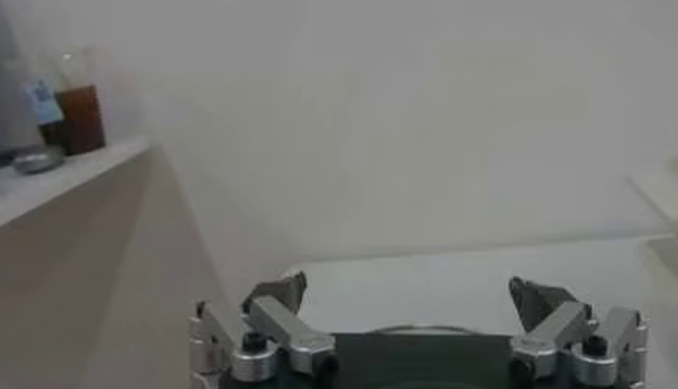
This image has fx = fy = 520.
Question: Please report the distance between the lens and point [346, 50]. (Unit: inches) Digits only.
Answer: 24.9

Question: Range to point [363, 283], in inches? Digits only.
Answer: 25.5

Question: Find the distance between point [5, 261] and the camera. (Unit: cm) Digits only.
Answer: 86.1

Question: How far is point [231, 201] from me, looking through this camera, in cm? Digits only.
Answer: 73.9

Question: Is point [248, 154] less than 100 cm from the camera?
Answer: Yep

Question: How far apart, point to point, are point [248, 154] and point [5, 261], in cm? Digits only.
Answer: 45.3

